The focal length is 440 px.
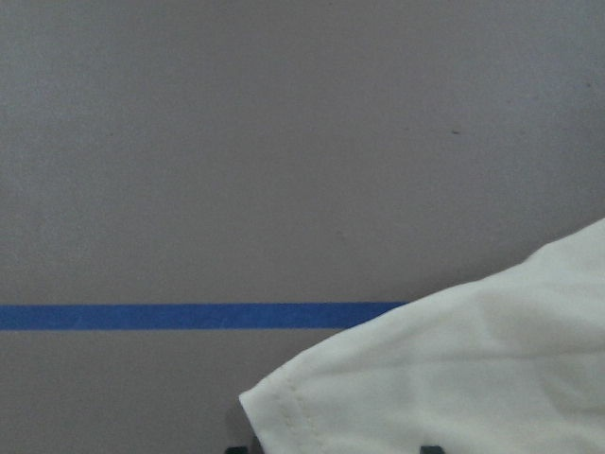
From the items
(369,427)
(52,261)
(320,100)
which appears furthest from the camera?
(320,100)

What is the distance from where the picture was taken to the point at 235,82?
0.208m

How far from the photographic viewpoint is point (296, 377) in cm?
15.7

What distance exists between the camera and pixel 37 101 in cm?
20.9

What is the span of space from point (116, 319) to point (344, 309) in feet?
0.293

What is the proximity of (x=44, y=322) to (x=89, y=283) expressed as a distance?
0.86 inches

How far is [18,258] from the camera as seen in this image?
7.18 inches

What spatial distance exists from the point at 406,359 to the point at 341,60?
0.459 feet

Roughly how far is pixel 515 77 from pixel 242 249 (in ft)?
0.487

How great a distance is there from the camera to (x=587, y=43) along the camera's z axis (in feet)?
0.686

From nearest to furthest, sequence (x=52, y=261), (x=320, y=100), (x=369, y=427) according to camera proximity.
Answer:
(x=369, y=427) < (x=52, y=261) < (x=320, y=100)

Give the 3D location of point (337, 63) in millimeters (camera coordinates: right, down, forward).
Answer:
(16, -79, 210)

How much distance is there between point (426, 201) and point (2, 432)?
0.185 m

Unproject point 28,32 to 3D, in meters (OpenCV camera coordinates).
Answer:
(-0.140, -0.101, 0.224)

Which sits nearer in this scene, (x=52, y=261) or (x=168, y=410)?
(x=168, y=410)

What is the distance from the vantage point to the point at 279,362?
16.4 centimetres

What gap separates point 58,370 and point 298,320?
93mm

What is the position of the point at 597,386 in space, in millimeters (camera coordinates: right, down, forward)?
(102, 54, 152)

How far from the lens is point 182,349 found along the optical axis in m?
0.167

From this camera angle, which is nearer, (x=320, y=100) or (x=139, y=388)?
(x=139, y=388)

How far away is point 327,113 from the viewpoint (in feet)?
0.659

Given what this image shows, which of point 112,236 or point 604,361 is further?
point 112,236

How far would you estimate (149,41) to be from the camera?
0.219 metres
